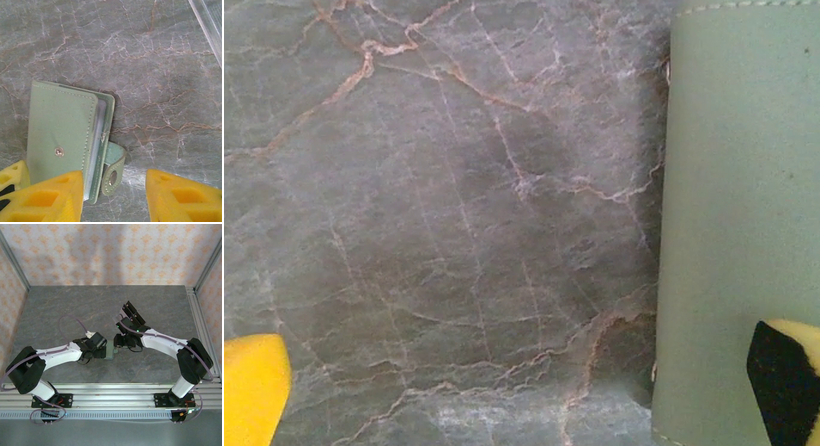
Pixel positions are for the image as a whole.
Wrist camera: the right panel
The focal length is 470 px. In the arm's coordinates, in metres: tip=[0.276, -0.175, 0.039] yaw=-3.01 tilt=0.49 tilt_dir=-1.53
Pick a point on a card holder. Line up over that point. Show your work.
Card holder: at (780, 206)
Where the gripper would land: (513, 308)
Offset right in the picture ≈ 0.057 m
Offset up in the picture ≈ 0.027 m
Picture right, in the arm's axes = (cos(yaw), sin(yaw)) = (cos(-3.01), sin(-3.01)) = (-0.991, -0.131)
Picture up, in the arm's axes = (-sin(yaw), cos(yaw)) = (0.131, -0.991)
Move = offset right × picture right + offset up × picture up = 0.057 × (-0.991, -0.131) + 0.027 × (0.131, -0.991) = (-0.053, -0.034) m
Goal = tip + move = (0.276, -0.175) + (-0.053, -0.034) = (0.223, -0.209) m
Length of the move = √((-0.053)² + (-0.034)²) = 0.063 m
Lined up to begin with (within 0.02 m)? 0.063 ≥ 0.02, so no
